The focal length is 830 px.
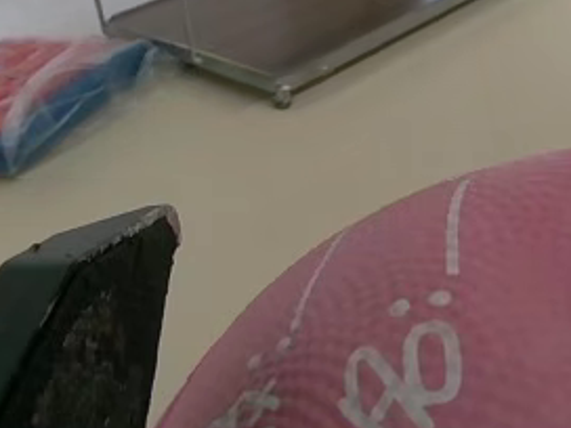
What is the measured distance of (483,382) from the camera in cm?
8.2

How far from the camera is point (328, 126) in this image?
19.14 inches

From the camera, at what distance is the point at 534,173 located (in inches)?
4.50

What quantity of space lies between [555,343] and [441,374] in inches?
0.48

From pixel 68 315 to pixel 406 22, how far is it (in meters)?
0.53

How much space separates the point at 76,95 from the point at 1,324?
45.0cm

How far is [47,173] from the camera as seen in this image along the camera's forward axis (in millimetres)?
484

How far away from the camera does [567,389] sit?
0.08 meters

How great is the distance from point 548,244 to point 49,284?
57 millimetres

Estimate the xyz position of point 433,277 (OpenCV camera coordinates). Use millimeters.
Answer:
(17, 7, 97)

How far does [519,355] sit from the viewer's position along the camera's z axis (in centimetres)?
8.3

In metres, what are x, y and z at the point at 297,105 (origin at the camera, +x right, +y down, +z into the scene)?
(0.008, -0.067, 0.512)

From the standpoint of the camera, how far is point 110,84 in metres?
0.53

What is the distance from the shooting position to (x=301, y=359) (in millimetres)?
95

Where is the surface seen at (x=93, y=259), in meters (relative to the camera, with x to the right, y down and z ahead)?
(-0.018, 0.004, 0.082)

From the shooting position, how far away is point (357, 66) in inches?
21.67
